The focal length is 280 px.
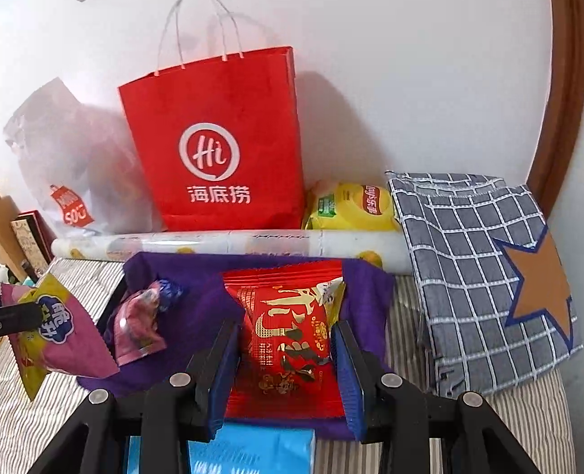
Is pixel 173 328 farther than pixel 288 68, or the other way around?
pixel 173 328

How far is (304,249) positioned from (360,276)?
0.08 meters

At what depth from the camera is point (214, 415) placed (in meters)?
0.07

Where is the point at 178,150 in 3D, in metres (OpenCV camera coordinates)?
(-0.149, -0.117, 0.336)

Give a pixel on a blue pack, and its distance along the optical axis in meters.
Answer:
(249, 473), 0.142 meters

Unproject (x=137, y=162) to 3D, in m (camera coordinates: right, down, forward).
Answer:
(-0.265, -0.133, 0.416)

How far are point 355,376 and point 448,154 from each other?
1.487ft

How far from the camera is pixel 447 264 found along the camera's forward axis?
295 mm

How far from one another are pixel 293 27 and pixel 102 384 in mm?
506

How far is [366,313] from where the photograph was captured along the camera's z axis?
28.1 cm

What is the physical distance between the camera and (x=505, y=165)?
394mm

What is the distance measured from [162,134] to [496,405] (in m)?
0.52

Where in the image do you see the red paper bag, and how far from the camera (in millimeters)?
[217,153], 333 millimeters

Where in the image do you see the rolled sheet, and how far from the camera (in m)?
(235,241), 0.359 m

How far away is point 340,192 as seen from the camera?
43.1 cm

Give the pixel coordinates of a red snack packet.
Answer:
(285, 338)

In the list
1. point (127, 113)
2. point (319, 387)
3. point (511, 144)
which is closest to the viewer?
point (319, 387)

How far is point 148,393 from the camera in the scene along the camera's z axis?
0.204 ft

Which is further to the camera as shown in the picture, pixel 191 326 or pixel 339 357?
pixel 191 326

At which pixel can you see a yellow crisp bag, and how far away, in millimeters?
[348,207], 411 millimeters

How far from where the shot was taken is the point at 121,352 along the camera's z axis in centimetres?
26.0

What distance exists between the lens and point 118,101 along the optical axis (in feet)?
1.27
